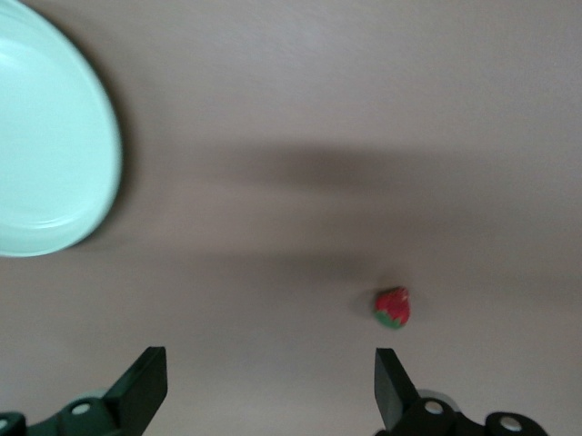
fingertip plane to the pale mint-green plate located at 59,132	11.6 cm.
the pale mint-green plate located at 59,132 left-right offset	Left 17.1 cm.
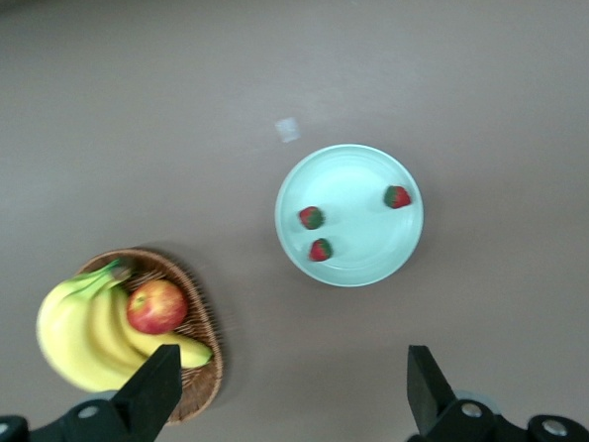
fingertip plane to the brown wicker basket located at 152,264	37.6 cm.
the brown wicker basket located at 152,264 left-right offset	Left 22.8 cm.
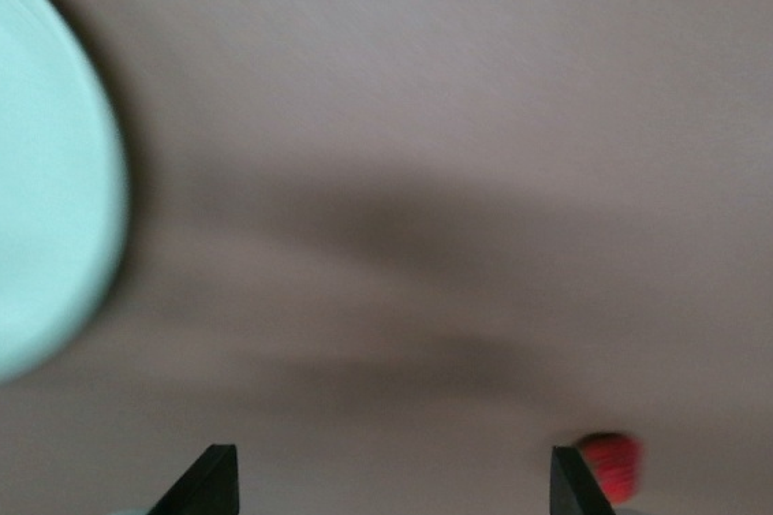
fingertip plane to the pale mint-green plate located at 56,156	5.7 cm.
the pale mint-green plate located at 56,156 left-right offset	Left 14.1 cm.
